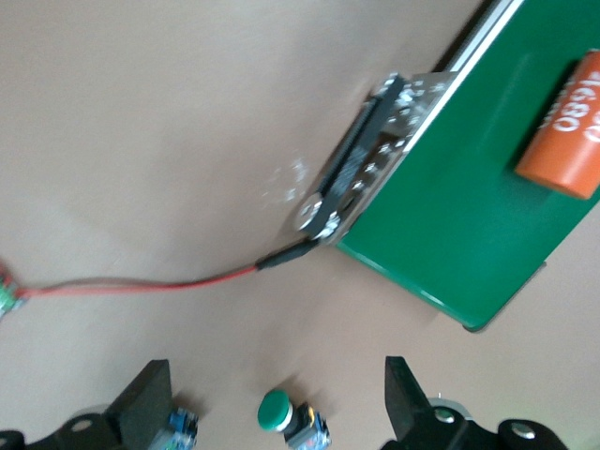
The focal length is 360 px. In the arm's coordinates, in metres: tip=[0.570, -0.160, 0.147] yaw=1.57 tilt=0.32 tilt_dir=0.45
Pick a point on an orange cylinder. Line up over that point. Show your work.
Orange cylinder: pixel (561, 158)
Where the gripper would land: (263, 235)
Gap right in the picture ≈ 0.182 m
Gap up in the picture ≈ 0.074 m
Picture right, in the arm's axes = (cos(yaw), sin(yaw)) = (cos(1.57), sin(1.57)) = (0.001, 1.000)
Picture up, in the arm's axes = (-sin(yaw), cos(yaw)) = (-1.000, 0.001)
Move = gap right × picture right + gap up × picture up = 0.182 × (0.001, 1.000) + 0.074 × (-1.000, 0.001) = (-0.074, 0.182) m
Target = tip + move = (0.570, -0.160) + (-0.074, 0.182) = (0.496, 0.022) m
Distance to move = √((-0.074)² + 0.182²) = 0.196 m
Lined up before moving (within 0.02 m)? 0.196 ≥ 0.02, so no
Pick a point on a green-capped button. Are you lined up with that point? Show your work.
Green-capped button: pixel (276, 407)
Where the gripper would land: (263, 235)
Gap right in the picture ≈ 0.002 m
Gap up in the picture ≈ -0.172 m
Picture right, in the arm's axes = (cos(yaw), sin(yaw)) = (cos(1.57), sin(1.57)) = (0.001, 1.000)
Picture up, in the arm's axes = (-sin(yaw), cos(yaw)) = (-1.000, 0.001)
Move = gap right × picture right + gap up × picture up = 0.002 × (0.001, 1.000) + (-0.172) × (-1.000, 0.001) = (0.172, 0.002) m
Target = tip + move = (0.570, -0.160) + (0.172, 0.002) = (0.742, -0.158) m
Distance to move = √(0.172² + 0.002²) = 0.172 m
Lined up (within 0.02 m)? 0.172 ≥ 0.02, so no
